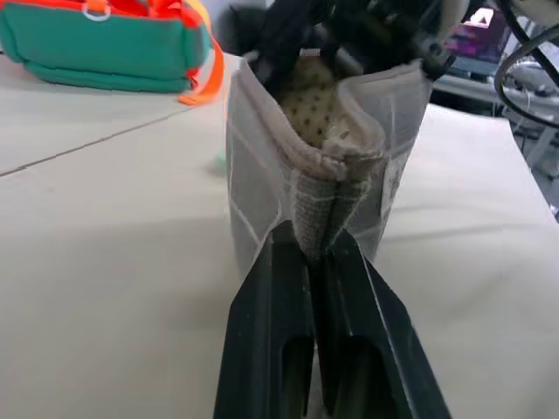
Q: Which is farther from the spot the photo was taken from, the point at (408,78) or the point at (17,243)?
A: Farther: the point at (17,243)
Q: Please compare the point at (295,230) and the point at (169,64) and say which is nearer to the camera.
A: The point at (295,230) is nearer.
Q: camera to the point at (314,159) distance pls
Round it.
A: Approximately 6 cm.
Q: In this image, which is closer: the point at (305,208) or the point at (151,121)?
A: Closer: the point at (305,208)
